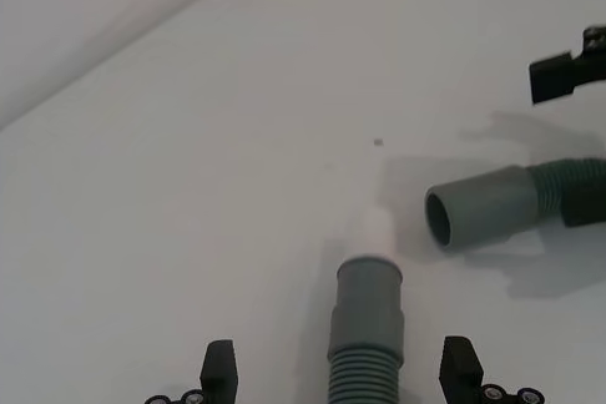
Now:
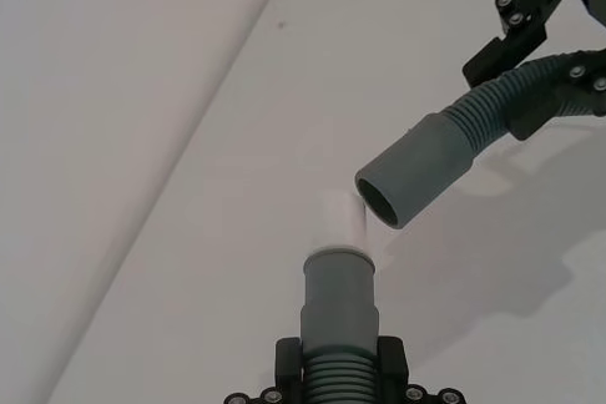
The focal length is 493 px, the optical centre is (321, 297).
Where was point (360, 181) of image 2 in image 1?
moved
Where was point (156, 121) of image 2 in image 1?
out of view
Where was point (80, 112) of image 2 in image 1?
out of view
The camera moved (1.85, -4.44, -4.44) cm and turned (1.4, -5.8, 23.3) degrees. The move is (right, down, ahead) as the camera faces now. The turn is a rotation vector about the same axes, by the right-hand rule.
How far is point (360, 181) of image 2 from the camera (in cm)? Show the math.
Same point in image 1: it moved, so can't triangulate
Depth ≈ 16.1 cm
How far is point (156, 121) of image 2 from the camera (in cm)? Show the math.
Same point in image 1: out of view, so can't triangulate
Depth ≈ 36.7 cm
